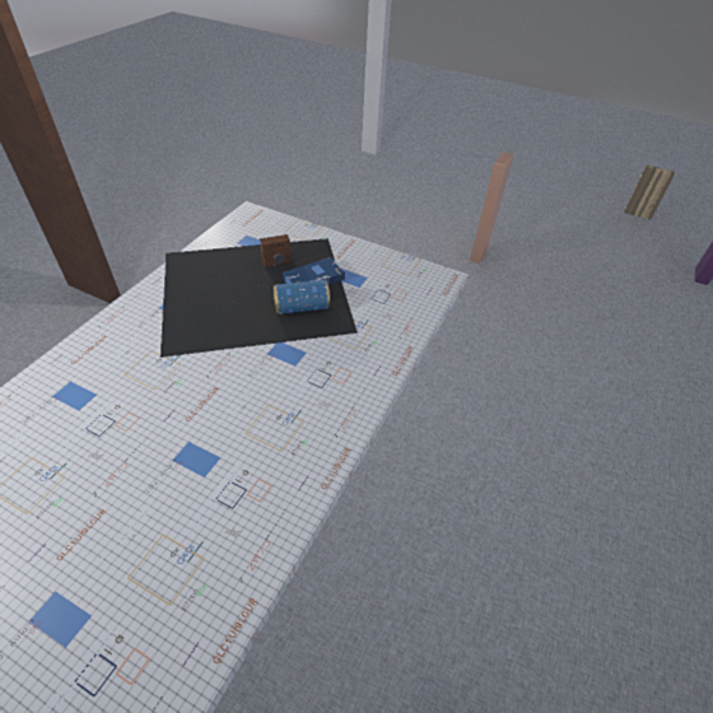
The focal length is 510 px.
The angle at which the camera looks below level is 47 degrees.
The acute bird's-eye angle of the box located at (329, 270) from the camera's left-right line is 32 degrees.
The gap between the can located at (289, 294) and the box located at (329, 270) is 1cm.
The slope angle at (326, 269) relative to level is 0 degrees.
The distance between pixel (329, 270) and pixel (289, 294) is 17cm.
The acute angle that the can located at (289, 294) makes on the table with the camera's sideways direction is 12 degrees.
